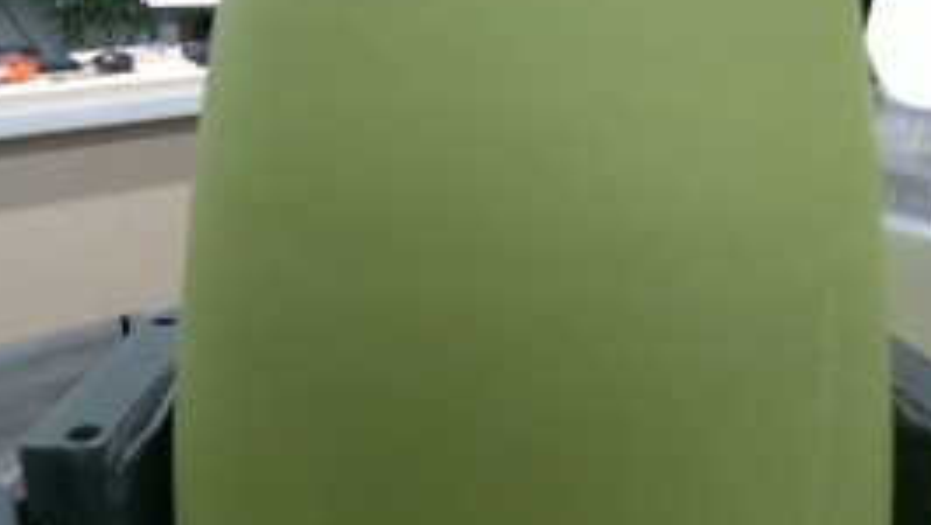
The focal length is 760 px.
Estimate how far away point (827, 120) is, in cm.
5.7
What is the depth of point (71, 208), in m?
1.276
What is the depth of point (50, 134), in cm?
121.6
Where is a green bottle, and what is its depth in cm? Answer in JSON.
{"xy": [533, 435], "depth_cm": 5.6}
